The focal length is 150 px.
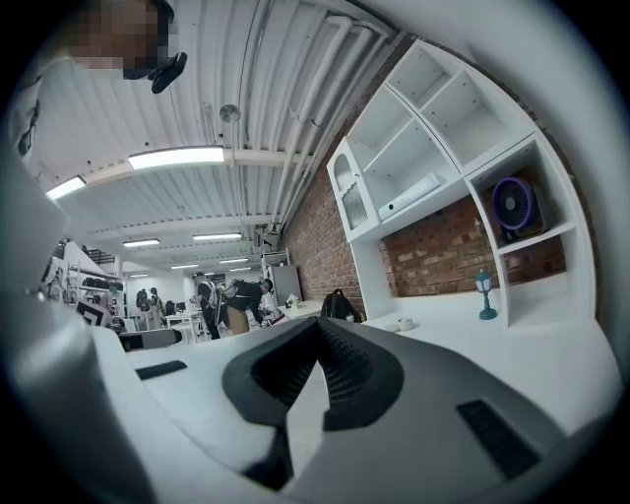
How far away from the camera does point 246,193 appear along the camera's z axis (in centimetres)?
283.2

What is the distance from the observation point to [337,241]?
69.03 inches

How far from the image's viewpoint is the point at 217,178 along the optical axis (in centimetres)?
218.6

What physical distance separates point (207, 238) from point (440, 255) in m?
4.438

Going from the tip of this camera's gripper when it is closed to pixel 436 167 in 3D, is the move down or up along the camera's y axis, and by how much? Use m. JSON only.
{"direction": "up", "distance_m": 0.462}

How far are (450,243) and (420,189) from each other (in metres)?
0.411

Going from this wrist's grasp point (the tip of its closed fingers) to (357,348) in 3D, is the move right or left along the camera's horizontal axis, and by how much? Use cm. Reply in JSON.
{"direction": "right", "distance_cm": 2.8}

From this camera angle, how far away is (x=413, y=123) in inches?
18.31

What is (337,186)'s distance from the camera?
103.1 cm

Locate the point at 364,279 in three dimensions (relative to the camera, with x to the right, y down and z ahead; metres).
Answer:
(0.315, 0.212, 0.936)

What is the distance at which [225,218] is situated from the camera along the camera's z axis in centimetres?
344.4

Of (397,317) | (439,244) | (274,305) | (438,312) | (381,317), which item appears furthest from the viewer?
(274,305)

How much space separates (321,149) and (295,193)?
0.955 meters

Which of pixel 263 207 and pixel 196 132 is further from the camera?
pixel 263 207

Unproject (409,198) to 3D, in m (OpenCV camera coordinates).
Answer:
(0.390, -0.204, 0.556)

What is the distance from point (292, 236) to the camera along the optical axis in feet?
11.623

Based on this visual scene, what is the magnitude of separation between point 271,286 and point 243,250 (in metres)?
2.501

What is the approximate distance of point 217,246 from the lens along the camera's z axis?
4.218 m

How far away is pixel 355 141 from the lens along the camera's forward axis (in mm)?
879

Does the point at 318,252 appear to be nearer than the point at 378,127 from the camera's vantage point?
No

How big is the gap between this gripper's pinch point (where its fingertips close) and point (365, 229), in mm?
778

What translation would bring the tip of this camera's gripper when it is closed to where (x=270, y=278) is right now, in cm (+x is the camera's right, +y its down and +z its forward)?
(-100.5, 63.7, 304.9)

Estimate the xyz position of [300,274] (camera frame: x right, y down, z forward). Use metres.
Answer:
(-0.350, 0.615, 3.286)

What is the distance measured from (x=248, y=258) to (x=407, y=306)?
464.0 centimetres

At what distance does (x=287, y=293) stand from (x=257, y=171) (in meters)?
2.452

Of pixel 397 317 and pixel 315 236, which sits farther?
pixel 315 236

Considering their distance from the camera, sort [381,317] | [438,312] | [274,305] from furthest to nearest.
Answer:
[274,305], [381,317], [438,312]
